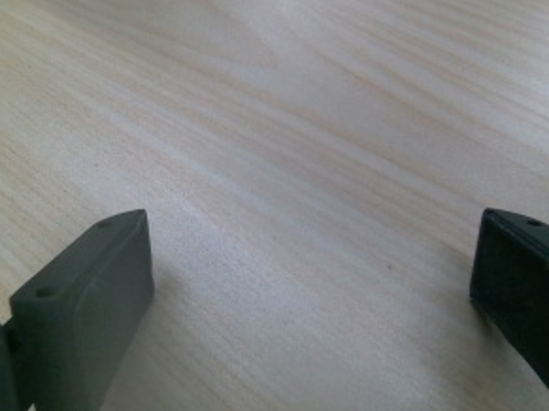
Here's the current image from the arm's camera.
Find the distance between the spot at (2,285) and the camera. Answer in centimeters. 10.6 cm
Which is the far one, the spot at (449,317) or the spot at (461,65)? the spot at (461,65)
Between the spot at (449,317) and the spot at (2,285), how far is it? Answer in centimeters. 11.4 cm
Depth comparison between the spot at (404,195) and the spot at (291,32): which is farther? the spot at (291,32)
